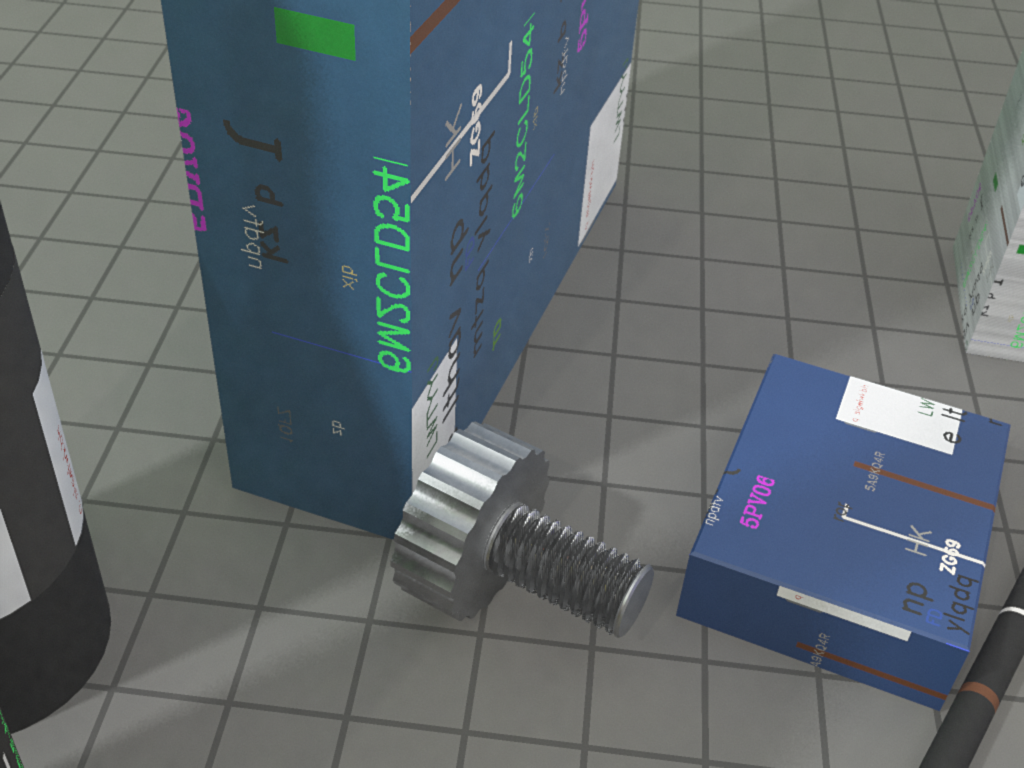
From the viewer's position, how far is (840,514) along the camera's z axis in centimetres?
32.6

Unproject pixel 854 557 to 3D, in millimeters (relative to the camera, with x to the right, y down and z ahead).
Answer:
(86, 44, 316)

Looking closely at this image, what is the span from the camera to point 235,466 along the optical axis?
13.79 inches

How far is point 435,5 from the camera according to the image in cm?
25.1

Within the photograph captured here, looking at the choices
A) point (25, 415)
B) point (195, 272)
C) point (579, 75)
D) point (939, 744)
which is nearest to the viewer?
point (25, 415)

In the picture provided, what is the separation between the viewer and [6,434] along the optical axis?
0.819 feet

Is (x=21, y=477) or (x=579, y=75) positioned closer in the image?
(x=21, y=477)

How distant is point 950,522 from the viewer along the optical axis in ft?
1.070

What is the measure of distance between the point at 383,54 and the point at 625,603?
137mm

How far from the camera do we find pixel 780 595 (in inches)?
12.24

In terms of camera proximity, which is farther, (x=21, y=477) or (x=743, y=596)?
(x=743, y=596)

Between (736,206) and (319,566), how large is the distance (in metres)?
0.228

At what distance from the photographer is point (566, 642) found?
1.065 ft

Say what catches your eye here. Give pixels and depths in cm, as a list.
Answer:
- box [851,530]: 32.2 cm

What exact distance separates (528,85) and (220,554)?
151 millimetres

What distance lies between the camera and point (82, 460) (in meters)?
0.363

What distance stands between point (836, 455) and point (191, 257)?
23.1 cm

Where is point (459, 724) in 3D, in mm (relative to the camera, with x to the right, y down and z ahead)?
(-13, 83, 305)
